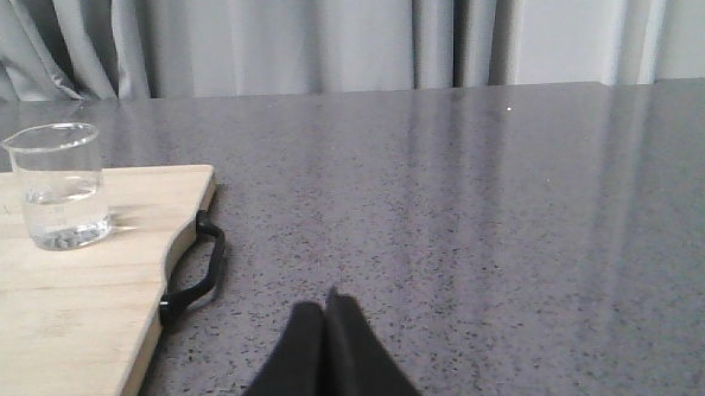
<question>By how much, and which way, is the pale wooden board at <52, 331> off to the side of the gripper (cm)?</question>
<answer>left 11.9</answer>
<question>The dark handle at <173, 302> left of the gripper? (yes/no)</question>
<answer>Yes.</answer>
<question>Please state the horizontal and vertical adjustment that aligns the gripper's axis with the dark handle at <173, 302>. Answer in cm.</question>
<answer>left 7.4, down 8.3</answer>
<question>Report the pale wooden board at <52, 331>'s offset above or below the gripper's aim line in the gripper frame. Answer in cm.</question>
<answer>down 7.8</answer>
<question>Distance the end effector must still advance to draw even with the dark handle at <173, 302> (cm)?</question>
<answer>14.7</answer>
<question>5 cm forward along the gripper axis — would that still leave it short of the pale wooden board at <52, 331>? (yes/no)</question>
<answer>Yes.</answer>
